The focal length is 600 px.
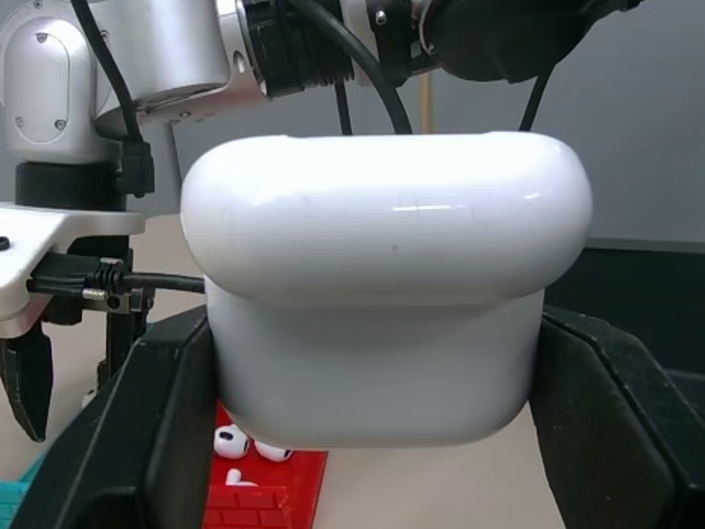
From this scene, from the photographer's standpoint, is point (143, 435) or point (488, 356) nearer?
point (143, 435)

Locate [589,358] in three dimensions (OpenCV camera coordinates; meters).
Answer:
(0.030, 0.012, 0.077)

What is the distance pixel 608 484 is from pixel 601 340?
1.8cm

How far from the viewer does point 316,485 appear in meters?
0.247

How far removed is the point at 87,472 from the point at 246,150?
0.041m

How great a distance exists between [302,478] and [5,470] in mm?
149

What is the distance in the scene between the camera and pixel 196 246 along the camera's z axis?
0.073m

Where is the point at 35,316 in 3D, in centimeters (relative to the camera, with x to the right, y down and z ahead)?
(-11.5, 1.9, 20.6)

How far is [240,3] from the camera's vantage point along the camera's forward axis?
25.1cm

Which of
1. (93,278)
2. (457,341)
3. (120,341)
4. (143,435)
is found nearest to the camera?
(143,435)

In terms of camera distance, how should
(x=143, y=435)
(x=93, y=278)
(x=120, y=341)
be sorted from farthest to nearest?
(x=120, y=341)
(x=93, y=278)
(x=143, y=435)

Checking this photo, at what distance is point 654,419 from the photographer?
0.214 feet

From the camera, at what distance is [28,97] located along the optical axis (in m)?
0.247

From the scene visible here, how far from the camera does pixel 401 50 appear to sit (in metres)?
0.258

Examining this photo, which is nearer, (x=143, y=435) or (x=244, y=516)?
(x=143, y=435)

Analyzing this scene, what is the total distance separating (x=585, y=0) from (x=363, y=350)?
0.211m

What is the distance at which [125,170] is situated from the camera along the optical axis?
0.870 ft

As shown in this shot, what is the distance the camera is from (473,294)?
7.5 cm

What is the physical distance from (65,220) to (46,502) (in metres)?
0.184

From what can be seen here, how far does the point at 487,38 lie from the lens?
246 millimetres

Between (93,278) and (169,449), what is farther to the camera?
(93,278)

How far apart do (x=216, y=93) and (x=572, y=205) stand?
0.721 feet

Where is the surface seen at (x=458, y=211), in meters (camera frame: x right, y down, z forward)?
(0.012, -0.006, 0.071)
